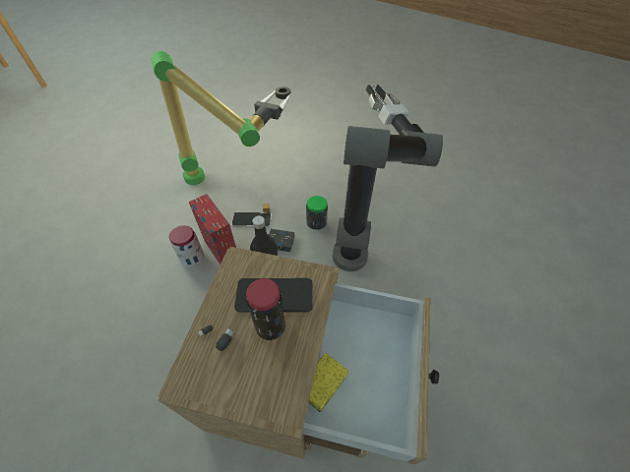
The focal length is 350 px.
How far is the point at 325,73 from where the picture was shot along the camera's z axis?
195.7cm

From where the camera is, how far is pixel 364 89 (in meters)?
1.852

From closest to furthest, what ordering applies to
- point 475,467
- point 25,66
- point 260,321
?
point 260,321
point 475,467
point 25,66

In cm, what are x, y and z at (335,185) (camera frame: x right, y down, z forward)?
(8.2, -20.5, 140.7)

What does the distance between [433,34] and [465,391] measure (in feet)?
7.289

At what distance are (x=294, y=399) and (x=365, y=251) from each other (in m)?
0.636

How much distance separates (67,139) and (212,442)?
1476 millimetres

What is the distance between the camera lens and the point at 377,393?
714 mm

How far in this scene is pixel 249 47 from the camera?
214.2 cm

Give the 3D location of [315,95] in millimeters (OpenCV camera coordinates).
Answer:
(3, -731, 1813)

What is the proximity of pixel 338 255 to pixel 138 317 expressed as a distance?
64.6cm

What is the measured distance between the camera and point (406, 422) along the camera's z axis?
68.0cm

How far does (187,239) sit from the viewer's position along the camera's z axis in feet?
3.512

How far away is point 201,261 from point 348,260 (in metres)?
0.494

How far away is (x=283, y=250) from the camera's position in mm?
1202

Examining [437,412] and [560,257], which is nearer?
[437,412]

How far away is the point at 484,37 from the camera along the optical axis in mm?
2249

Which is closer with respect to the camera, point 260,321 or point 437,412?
point 260,321

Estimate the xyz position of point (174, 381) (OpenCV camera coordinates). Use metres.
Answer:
(-0.254, 0.263, 0.630)

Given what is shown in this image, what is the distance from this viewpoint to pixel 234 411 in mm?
600

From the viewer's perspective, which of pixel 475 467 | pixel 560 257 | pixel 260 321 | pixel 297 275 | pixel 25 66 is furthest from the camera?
pixel 25 66

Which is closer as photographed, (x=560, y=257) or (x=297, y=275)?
(x=297, y=275)

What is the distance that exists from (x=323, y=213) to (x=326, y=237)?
94mm
